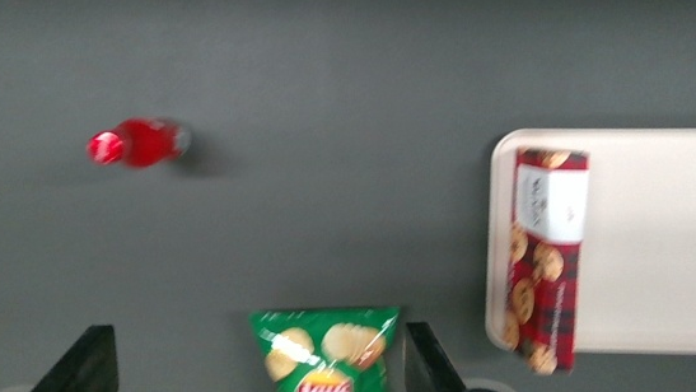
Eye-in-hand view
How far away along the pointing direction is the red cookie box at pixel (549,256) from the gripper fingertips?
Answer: Roughly 31.6 cm ahead of the tips.
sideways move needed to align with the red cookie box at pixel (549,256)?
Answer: Close to 27.1 cm right.
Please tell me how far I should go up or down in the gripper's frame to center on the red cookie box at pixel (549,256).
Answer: It's 9.1 cm down.
